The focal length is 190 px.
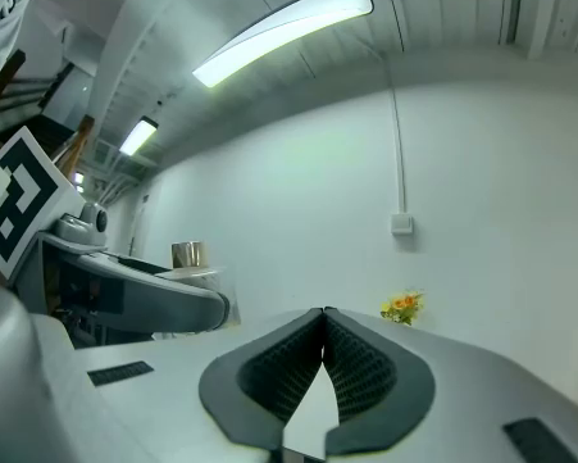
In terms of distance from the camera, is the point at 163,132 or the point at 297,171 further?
the point at 163,132

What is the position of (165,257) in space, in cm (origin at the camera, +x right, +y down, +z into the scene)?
(-123.7, 27.6, 187.5)

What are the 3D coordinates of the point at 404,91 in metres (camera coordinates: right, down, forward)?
(0.620, -0.777, 0.788)

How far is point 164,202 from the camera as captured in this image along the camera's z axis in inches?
86.24

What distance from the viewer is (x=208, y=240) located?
146.9cm

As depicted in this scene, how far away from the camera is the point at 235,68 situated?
3.048 feet

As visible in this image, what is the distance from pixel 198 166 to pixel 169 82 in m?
0.847

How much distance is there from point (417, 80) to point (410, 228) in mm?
898

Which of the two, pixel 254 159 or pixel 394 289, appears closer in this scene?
pixel 394 289

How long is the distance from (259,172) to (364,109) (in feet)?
2.568

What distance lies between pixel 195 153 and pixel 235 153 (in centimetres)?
78.5

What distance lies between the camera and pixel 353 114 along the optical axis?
95.3cm

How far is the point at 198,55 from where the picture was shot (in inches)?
44.37

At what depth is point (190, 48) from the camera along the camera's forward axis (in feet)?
3.460

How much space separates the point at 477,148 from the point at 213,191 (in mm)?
1765

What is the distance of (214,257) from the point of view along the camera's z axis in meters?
1.382

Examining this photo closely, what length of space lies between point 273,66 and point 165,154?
2.289 meters

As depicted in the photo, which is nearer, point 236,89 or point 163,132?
point 236,89

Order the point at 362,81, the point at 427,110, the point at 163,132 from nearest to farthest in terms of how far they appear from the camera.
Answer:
1. the point at 427,110
2. the point at 362,81
3. the point at 163,132

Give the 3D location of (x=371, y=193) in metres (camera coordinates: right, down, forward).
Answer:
(0.372, -0.172, 0.819)

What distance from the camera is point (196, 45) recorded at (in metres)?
1.034

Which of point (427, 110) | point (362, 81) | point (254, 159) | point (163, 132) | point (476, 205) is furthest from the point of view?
point (163, 132)

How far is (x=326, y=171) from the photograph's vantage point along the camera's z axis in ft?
3.226
